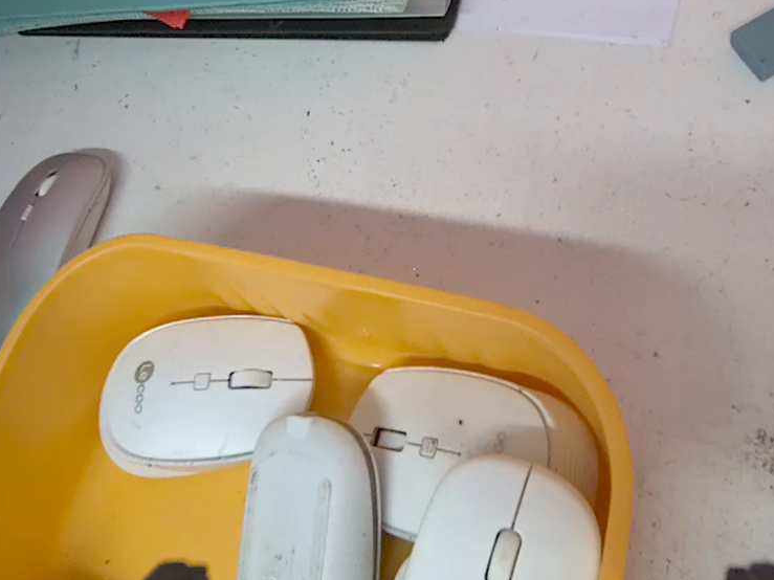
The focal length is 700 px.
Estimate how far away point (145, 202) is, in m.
0.383
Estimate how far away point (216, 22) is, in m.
0.418
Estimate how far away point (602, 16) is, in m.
0.364
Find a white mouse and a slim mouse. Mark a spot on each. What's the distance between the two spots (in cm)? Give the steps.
White mouse: pixel (208, 378), depth ≈ 29.1 cm
Slim mouse: pixel (41, 229), depth ≈ 36.3 cm
Gap in the image plane ≈ 12.6 cm
Depth gap = 36.3 − 29.1 = 7.2 cm
Total distance = √(gap in the image plane² + depth gap²) = √(12.6² + 7.2²) = 14.5 cm
